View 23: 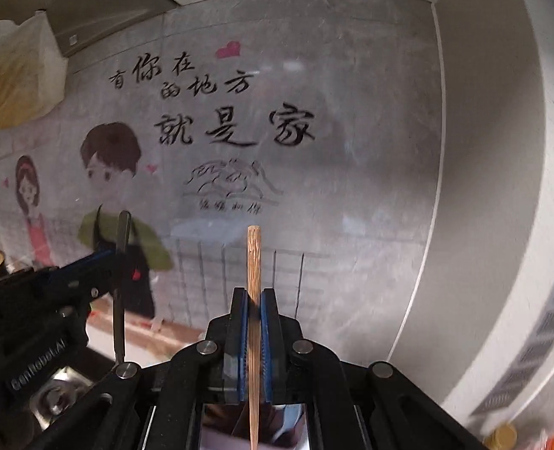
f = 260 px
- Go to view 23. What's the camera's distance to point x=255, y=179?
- 34.7 centimetres
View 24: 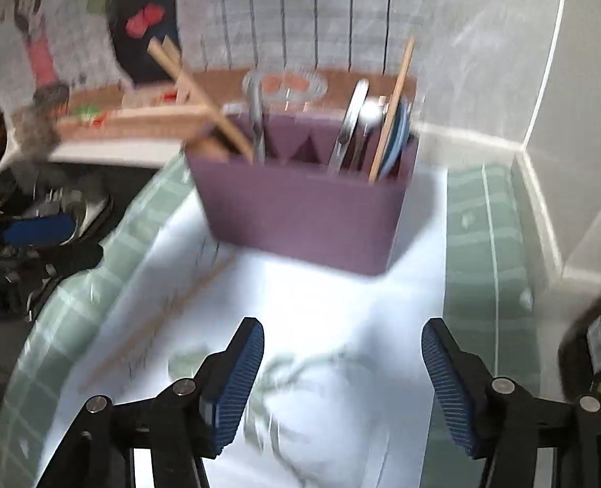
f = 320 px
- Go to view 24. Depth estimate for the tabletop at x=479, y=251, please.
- 26.9 centimetres
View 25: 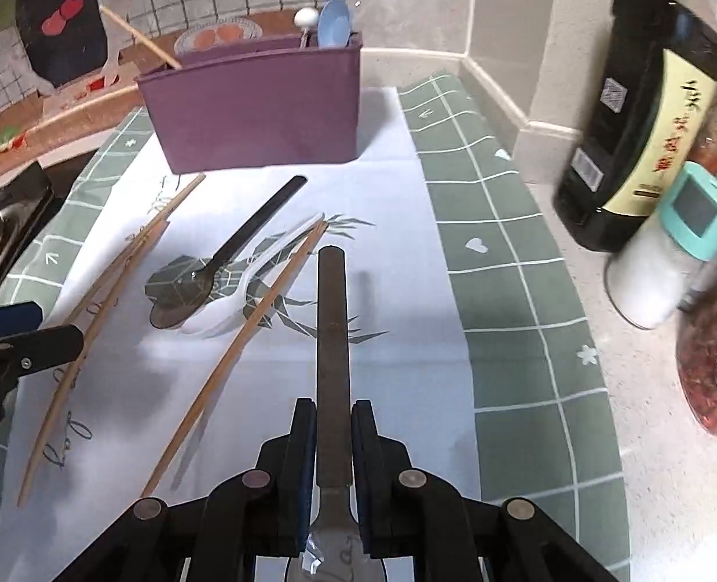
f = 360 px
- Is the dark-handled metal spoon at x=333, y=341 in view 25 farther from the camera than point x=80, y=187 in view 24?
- no
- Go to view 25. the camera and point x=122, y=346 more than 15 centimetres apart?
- yes
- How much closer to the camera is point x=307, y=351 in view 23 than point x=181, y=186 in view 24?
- 30.7 centimetres
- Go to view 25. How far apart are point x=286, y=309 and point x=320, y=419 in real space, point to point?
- 9.9 centimetres
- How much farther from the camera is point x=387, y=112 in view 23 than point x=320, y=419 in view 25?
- 16.8 centimetres
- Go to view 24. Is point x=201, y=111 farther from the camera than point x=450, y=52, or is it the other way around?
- point x=201, y=111
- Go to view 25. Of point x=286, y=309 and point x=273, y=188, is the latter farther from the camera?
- yes
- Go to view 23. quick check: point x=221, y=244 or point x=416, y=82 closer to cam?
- point x=416, y=82
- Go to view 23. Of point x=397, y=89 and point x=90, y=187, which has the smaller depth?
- point x=397, y=89
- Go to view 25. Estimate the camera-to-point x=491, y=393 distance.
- 17.0 centimetres
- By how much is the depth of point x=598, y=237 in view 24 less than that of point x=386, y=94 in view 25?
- 23.4 centimetres
